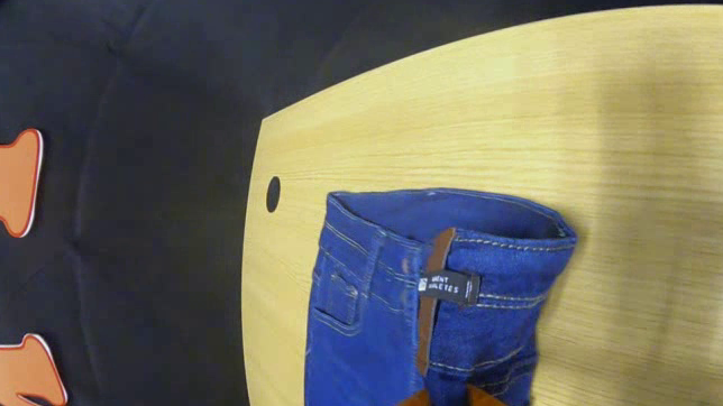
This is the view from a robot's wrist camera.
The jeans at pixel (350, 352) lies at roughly twenty-nine centimetres from the camera.
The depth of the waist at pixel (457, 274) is fourteen centimetres.
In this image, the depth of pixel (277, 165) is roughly fifty-six centimetres.
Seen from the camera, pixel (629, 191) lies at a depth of fourteen centimetres.
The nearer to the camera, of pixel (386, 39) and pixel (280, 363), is pixel (280, 363).
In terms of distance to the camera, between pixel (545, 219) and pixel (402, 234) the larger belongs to pixel (402, 234).
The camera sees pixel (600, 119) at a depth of sixteen centimetres.
